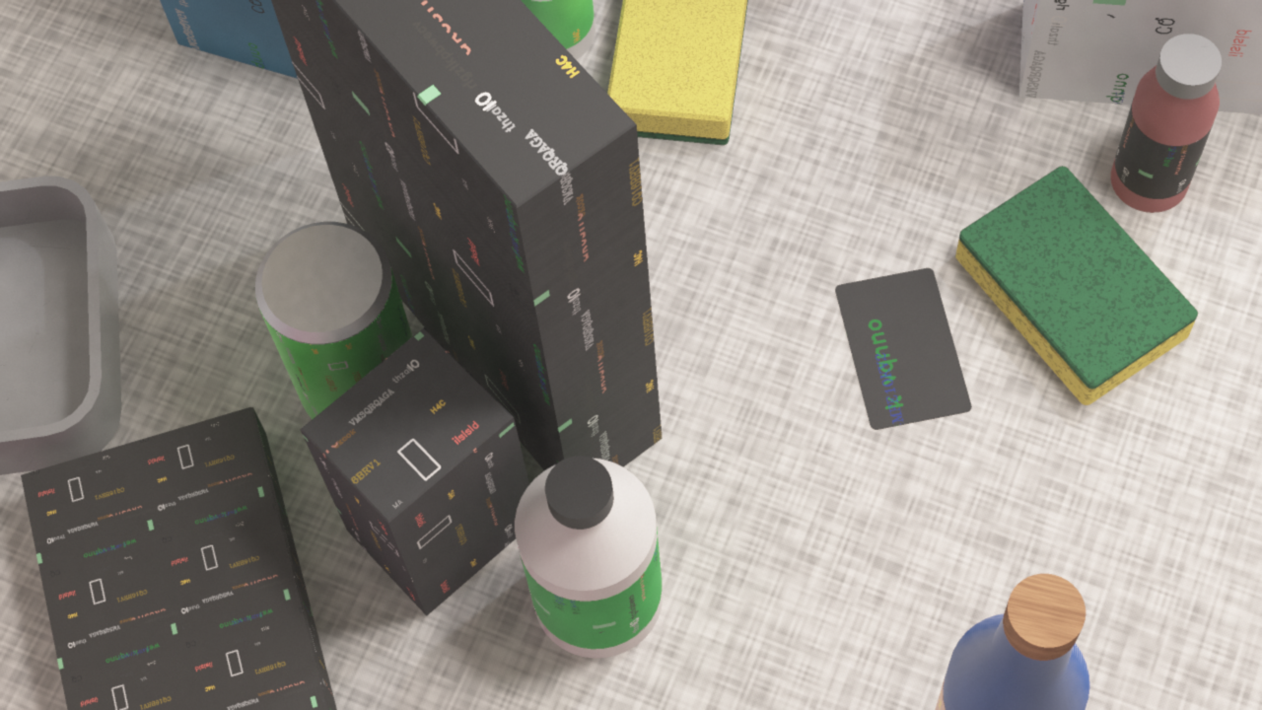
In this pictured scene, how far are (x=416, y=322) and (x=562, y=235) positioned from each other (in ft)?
0.995

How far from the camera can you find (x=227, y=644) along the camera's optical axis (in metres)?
1.051

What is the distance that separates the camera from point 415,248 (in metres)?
1.045

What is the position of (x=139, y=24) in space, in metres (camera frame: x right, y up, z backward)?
(-0.284, 0.191, -1.250)

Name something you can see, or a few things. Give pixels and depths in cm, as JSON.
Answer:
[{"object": "box", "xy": [494, 204], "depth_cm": 85.4}]

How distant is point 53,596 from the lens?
41.95 inches

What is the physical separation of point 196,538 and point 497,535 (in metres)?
0.149

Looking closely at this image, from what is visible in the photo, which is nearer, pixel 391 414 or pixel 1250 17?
pixel 391 414

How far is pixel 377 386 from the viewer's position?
0.998 metres

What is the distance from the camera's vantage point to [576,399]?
1009 mm

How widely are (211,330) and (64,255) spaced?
9.6 centimetres

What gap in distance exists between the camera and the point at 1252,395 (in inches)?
44.09

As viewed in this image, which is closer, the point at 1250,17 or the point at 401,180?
the point at 401,180

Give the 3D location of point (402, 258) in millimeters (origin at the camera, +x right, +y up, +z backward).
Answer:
(-115, 48, -1089)

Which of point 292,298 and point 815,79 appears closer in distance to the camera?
point 292,298

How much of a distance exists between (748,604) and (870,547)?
6.8 centimetres

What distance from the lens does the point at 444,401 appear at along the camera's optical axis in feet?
3.257

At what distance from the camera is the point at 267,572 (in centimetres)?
106.6
